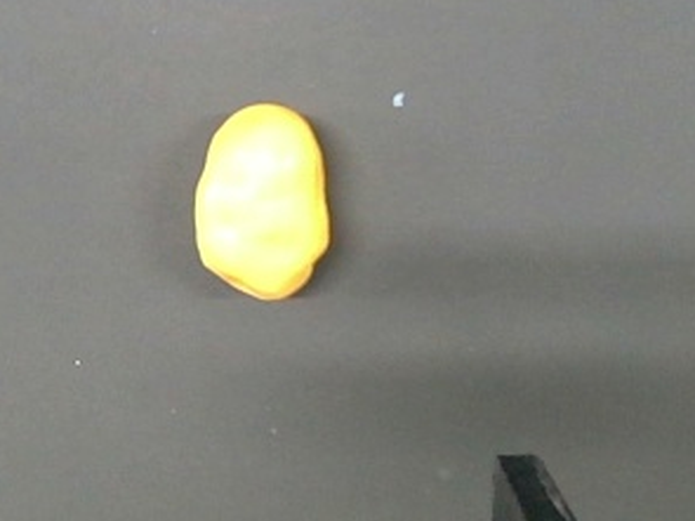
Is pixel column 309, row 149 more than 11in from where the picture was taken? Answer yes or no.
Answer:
yes
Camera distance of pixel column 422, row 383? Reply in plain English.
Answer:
Relative to the camera, pixel column 422, row 383 sits at a depth of 19.1in.
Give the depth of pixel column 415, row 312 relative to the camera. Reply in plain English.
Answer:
The camera is separated from pixel column 415, row 312 by 18.8in.
